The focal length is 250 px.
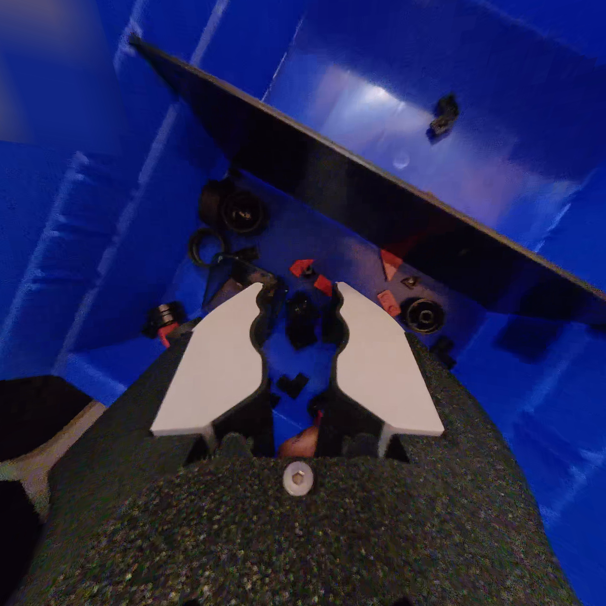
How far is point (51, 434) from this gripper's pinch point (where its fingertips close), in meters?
0.22

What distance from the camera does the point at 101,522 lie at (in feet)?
0.15

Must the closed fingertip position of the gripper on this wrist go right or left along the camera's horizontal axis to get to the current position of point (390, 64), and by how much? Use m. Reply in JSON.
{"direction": "right", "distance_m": 0.052}

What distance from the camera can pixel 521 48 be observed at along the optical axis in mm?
136

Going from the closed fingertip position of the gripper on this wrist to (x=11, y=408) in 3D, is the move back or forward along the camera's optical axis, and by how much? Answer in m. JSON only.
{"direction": "forward", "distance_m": 0.028}

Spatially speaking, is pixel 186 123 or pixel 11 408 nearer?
pixel 186 123

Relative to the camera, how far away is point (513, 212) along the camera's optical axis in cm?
14.5

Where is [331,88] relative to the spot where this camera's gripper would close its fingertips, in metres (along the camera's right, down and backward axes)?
(0.019, -0.117, -0.006)

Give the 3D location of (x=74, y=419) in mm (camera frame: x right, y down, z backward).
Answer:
(-172, 87, -191)

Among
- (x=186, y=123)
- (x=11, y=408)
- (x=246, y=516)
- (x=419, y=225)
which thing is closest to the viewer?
(x=246, y=516)

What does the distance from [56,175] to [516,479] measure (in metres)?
0.16

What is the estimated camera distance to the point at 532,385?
10.6cm

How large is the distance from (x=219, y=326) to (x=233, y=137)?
0.09 metres

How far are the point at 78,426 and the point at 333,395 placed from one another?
0.730ft

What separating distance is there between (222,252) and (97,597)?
137 mm

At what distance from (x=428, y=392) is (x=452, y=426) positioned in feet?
0.03

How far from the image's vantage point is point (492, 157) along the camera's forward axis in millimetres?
144

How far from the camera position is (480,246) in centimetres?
8.8

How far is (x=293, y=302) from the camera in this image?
0.15 meters

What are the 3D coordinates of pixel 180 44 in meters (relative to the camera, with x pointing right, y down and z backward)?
(-0.048, -0.102, -0.100)

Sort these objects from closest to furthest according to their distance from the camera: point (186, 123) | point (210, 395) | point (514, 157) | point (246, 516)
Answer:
point (246, 516) < point (210, 395) < point (186, 123) < point (514, 157)

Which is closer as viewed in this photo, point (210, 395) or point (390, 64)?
point (210, 395)

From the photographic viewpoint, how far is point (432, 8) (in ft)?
0.46

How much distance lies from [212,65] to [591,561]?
22.0 centimetres

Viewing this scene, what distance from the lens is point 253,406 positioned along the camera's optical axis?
70 millimetres

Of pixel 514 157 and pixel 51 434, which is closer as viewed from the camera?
pixel 514 157

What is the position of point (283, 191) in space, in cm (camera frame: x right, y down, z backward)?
(-1.2, -6.8, -15.5)
